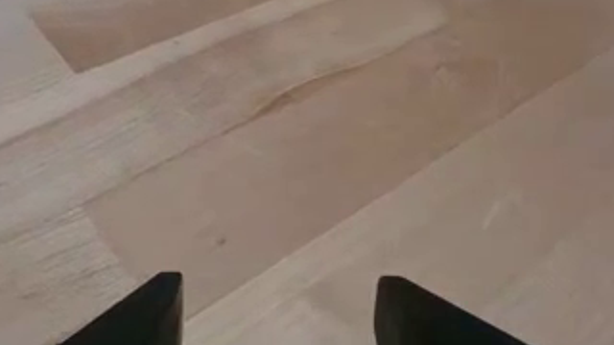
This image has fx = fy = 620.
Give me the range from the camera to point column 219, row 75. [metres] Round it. 0.22 metres or so.
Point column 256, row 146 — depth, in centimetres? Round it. Depth: 20 centimetres.
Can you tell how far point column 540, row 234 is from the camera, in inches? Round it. Roughly 8 inches from the viewpoint.
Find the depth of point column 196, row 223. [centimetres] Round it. 18 centimetres, roughly.
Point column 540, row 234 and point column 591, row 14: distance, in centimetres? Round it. It's about 14 centimetres.
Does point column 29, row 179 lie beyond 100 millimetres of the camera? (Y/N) Y
